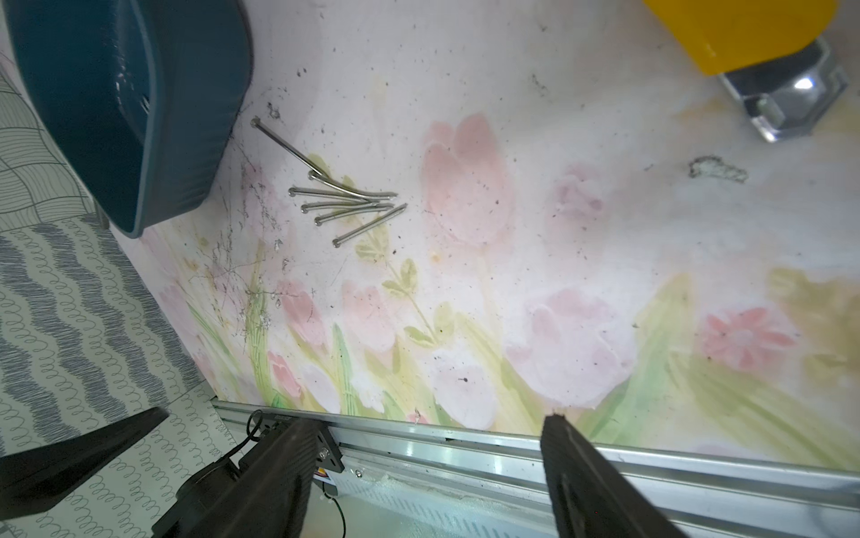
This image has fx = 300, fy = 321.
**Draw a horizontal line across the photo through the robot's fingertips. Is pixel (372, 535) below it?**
yes

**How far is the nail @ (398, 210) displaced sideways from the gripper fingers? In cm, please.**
1.9 cm to the left

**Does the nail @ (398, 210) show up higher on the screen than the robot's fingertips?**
yes

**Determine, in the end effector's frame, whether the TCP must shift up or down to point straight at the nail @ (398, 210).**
up

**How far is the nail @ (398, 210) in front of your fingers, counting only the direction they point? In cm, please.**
around 12.5 cm

